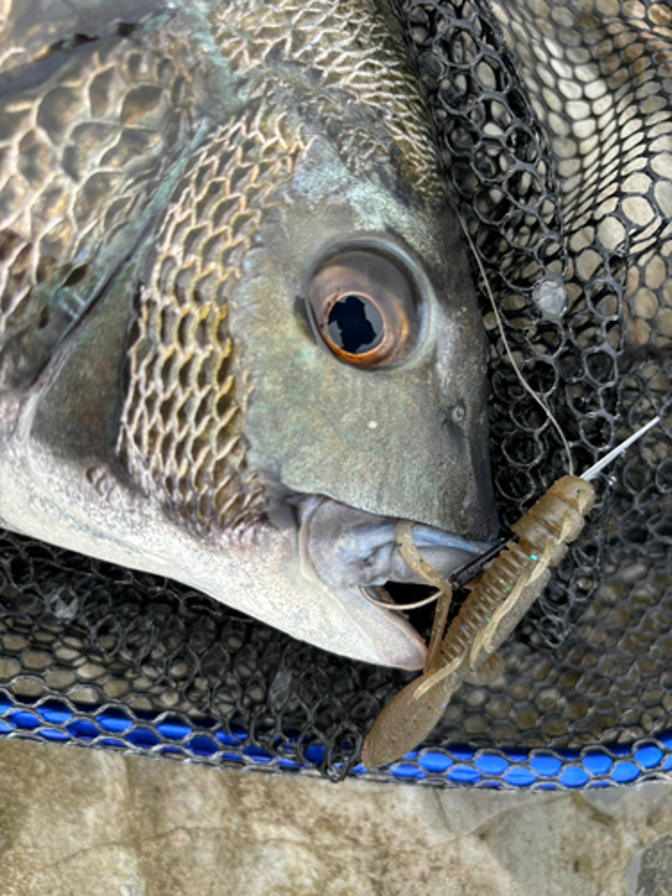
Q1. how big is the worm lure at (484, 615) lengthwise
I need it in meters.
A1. Somewhere around 0.083 m.

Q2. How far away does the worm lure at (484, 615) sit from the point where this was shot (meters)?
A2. About 0.217 m from the camera.

